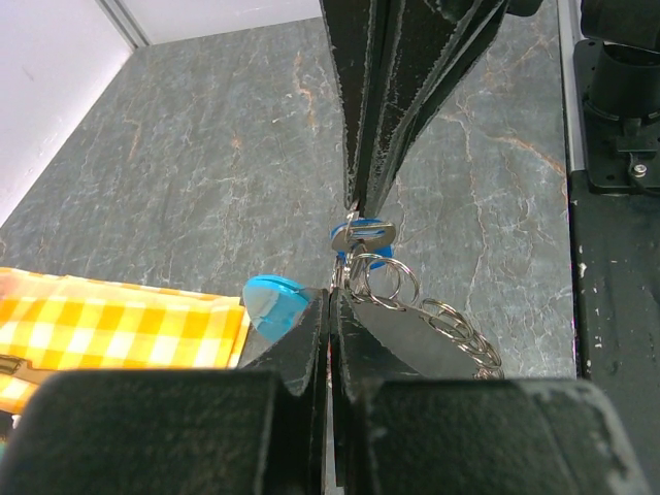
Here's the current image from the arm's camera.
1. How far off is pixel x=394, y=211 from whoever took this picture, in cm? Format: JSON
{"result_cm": 38.1}
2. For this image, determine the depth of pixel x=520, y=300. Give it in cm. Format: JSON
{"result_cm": 30.4}
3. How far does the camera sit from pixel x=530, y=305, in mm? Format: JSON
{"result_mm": 300}
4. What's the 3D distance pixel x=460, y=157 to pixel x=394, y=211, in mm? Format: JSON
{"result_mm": 87}
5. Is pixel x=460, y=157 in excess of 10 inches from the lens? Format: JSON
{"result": true}
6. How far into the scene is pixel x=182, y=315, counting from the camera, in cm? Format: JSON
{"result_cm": 37.8}
